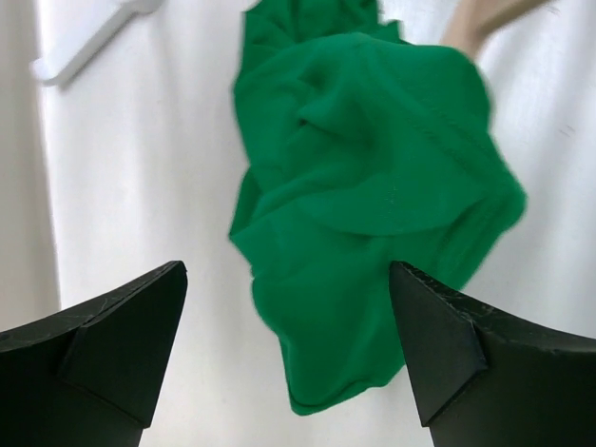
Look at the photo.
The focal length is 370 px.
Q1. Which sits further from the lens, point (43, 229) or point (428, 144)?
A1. point (43, 229)

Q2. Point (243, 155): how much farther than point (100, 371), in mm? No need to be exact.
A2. 297

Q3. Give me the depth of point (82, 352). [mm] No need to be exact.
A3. 80

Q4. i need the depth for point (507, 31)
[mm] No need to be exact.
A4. 277

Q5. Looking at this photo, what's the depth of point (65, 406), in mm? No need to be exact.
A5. 74

